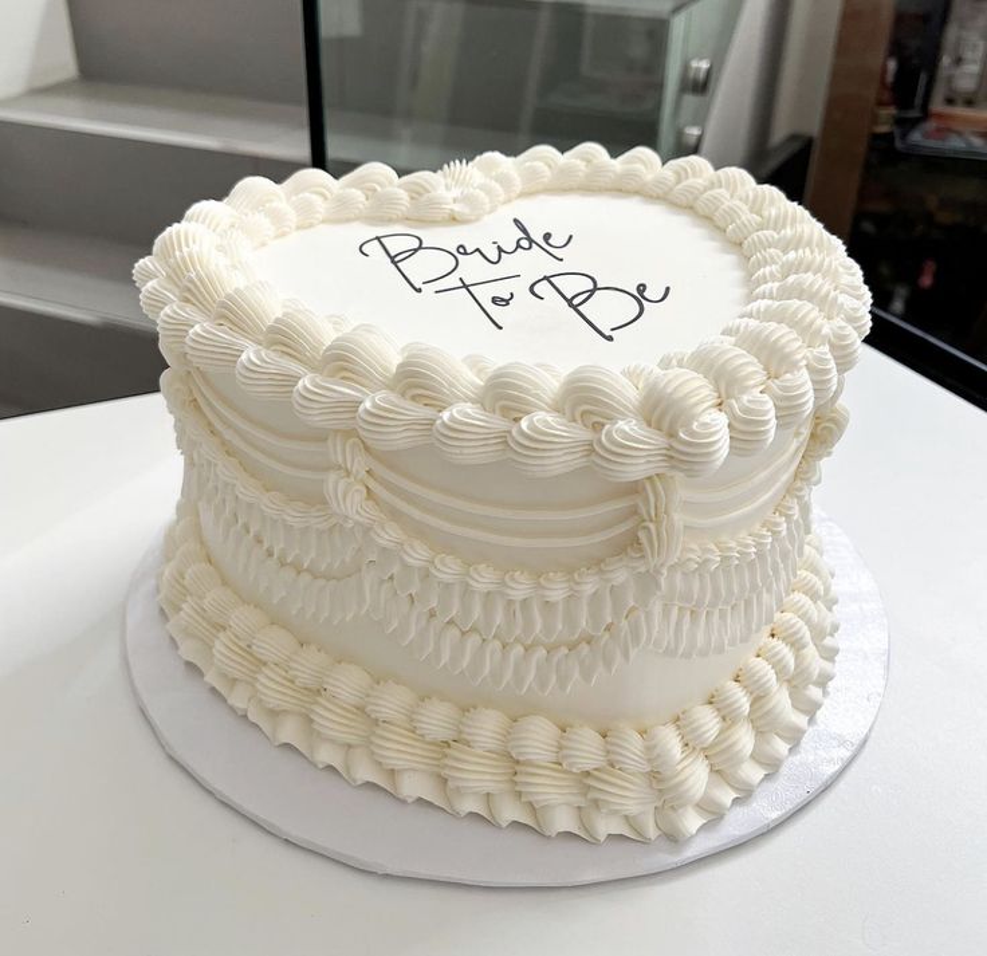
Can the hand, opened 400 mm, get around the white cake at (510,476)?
Yes
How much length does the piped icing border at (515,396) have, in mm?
209 mm
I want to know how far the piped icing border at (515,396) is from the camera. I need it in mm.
466 mm
